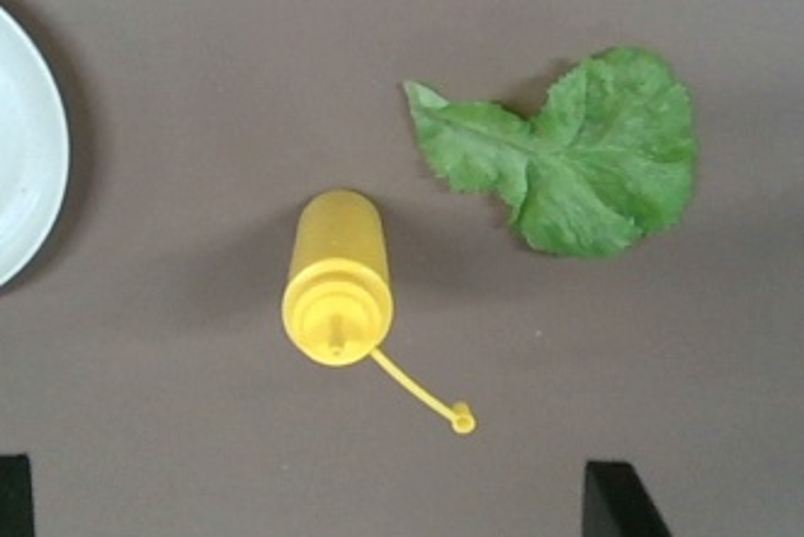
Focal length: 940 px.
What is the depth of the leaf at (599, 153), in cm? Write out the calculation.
True size: about 14.2 cm
Edges: (444, 179), (693, 138)
Size in the image = sqrt((693 - 444)^2 + (179 - 138)^2) = 252 px
Depth = focal length * true size / size in the image = 940 * 14.2 / 252 = 53.0 cm
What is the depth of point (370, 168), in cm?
53.3
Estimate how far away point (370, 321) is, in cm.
39.5
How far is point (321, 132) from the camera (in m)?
0.528
